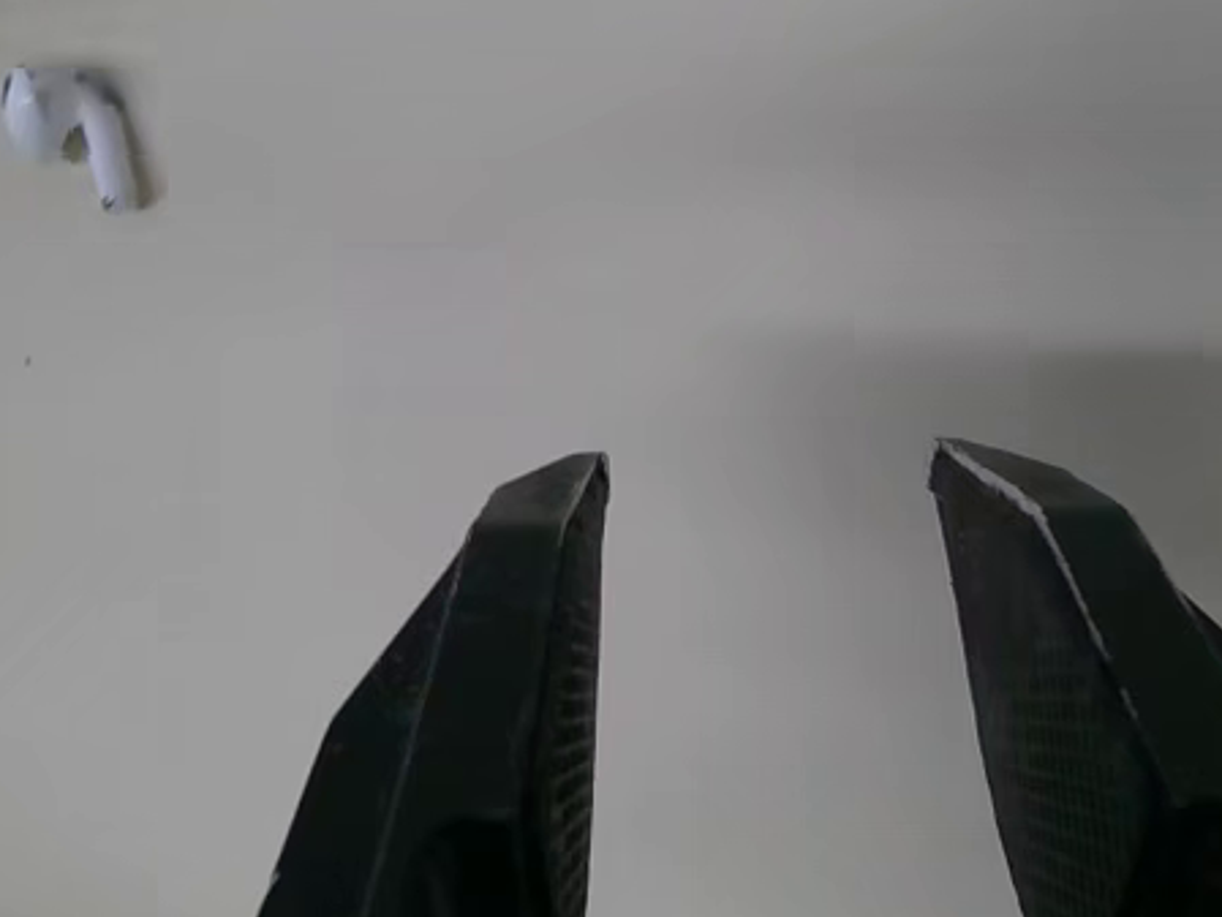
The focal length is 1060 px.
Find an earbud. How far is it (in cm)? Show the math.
Location: (47, 102)
Edges: (6, 81), (131, 164)
Size in the image = sqrt((131 - 6)**2 + (164 - 81)**2) = 150 px
True size ~ 2.6 cm
Distance from the camera = focal length * true size / size in the image = 1060 * 2.6 / 150 = 18.4 cm
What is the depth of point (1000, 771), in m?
0.08
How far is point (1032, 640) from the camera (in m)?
0.07
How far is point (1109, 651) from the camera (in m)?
0.06
